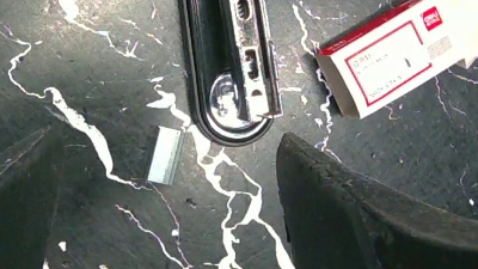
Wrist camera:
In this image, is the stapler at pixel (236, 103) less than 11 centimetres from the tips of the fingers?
Yes
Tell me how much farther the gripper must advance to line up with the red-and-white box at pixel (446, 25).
9.3 centimetres forward.
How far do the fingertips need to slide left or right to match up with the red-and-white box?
About 14.0 centimetres right, I think.
